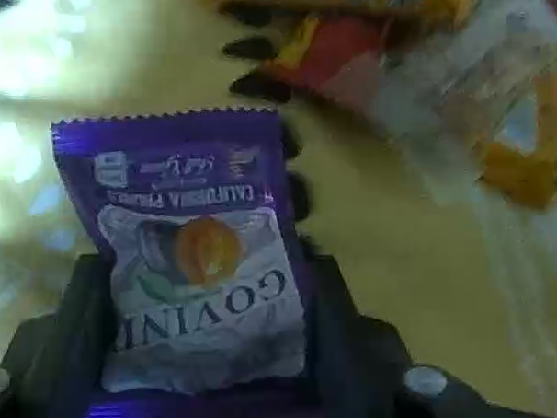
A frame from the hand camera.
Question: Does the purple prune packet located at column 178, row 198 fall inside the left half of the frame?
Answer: yes

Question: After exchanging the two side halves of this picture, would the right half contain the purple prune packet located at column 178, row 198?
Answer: yes

